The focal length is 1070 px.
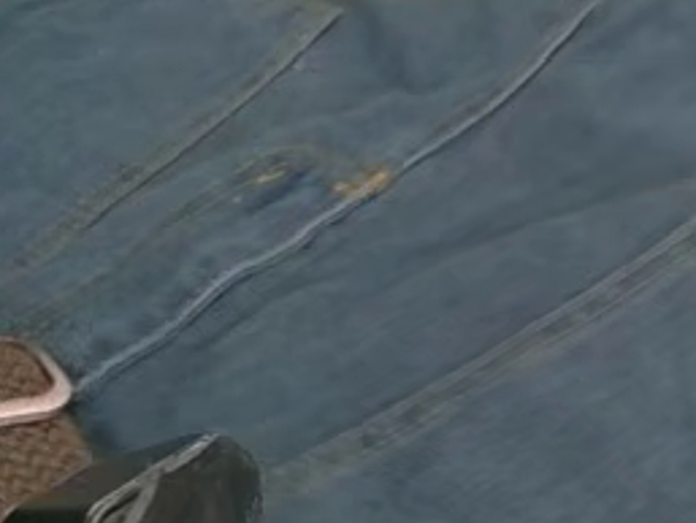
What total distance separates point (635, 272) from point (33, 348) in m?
0.157

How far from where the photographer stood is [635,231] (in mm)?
299

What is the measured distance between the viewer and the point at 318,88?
14.54 inches

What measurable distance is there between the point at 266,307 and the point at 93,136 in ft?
0.345

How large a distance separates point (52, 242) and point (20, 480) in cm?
10.7

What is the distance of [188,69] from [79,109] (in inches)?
1.54

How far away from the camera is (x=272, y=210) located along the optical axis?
0.327 metres

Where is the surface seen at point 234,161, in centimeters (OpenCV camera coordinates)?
(-3.4, -3.1, 34.7)

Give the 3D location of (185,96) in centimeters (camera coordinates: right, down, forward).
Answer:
(-5.3, -5.5, 37.8)

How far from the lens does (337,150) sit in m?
0.342

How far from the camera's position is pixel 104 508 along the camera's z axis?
79 millimetres

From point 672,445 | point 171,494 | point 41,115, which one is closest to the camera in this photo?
point 171,494

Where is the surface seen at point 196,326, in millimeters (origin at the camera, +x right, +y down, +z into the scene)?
(-40, 18, 299)

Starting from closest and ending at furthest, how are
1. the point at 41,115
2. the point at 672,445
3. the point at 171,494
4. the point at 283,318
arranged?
the point at 171,494 < the point at 672,445 < the point at 283,318 < the point at 41,115

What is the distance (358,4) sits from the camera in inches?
15.88

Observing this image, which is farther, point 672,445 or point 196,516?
point 672,445

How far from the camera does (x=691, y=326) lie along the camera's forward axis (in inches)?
10.73

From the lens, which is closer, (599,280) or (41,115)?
(599,280)

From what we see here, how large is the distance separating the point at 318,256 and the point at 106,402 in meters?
0.070

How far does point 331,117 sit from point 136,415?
122 mm

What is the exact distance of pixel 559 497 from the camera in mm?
246

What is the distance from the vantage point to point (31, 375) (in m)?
0.267
